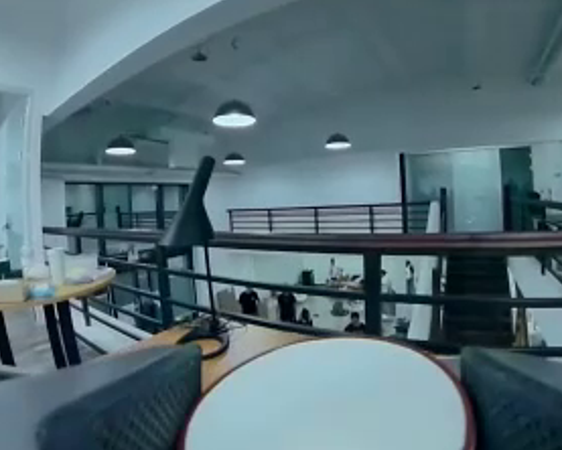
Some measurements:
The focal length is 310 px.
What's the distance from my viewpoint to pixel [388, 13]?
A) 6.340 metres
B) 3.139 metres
B
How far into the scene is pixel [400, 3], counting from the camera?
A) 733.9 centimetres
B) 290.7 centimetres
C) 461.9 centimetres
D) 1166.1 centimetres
B
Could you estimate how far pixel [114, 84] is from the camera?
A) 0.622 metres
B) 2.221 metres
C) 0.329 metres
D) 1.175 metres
B
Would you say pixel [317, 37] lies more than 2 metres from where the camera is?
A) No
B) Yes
B
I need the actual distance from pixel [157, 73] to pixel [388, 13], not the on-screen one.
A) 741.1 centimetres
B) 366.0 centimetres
B
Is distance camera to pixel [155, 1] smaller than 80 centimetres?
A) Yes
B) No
B
